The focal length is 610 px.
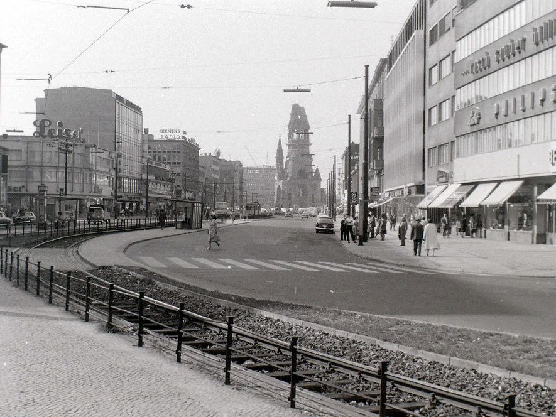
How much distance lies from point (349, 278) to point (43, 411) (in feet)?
44.6

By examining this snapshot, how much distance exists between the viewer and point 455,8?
49.1 metres

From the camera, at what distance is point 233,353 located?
884cm

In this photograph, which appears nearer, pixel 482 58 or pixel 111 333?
pixel 111 333

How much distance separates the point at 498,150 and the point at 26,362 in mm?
36792

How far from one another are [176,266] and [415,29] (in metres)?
53.7

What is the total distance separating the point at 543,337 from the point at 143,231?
4367 centimetres

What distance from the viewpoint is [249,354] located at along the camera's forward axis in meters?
7.41

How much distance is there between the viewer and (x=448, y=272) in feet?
69.2

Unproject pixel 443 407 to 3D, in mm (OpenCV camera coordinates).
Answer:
(1686, 2036, 6171)

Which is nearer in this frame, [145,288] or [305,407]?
[305,407]

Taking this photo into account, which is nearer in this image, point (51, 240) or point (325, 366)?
point (325, 366)

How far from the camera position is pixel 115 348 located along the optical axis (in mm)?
8609

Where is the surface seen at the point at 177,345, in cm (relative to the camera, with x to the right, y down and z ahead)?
(-135, 185, 816)

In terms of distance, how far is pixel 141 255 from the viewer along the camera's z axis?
1064 inches

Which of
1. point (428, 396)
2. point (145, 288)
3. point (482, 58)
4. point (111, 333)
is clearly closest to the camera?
point (428, 396)

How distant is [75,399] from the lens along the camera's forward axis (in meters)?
6.20

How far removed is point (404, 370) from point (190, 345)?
3.35m

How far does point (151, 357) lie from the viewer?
822 centimetres

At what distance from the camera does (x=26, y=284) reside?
14544 millimetres

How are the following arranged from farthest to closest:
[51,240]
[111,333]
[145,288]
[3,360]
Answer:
[51,240]
[145,288]
[111,333]
[3,360]

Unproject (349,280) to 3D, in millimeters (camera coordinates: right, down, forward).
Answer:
(2147, 2157, 18152)

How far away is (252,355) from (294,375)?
129 centimetres
